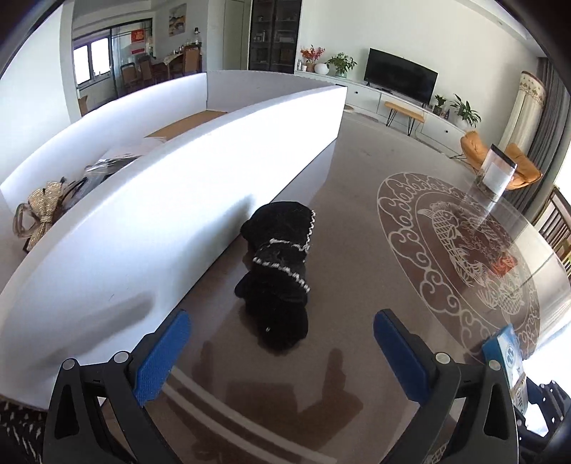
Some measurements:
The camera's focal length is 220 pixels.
pixel (315,182) camera distance (inches) = 10.7
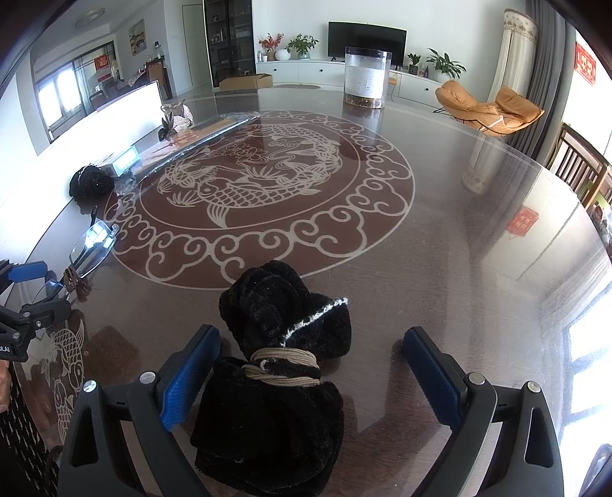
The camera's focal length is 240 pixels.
pixel (267,360) camera distance (inches) = 3.3
